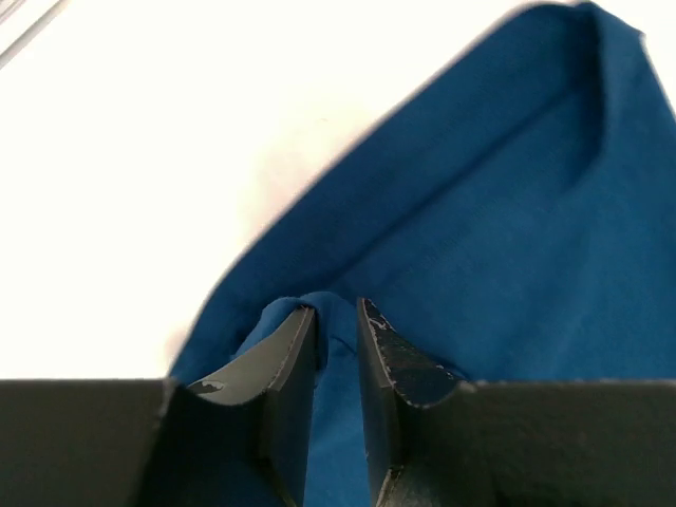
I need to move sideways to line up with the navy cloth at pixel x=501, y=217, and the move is 86 millimeters right.
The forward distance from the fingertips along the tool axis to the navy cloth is 73 millimeters.
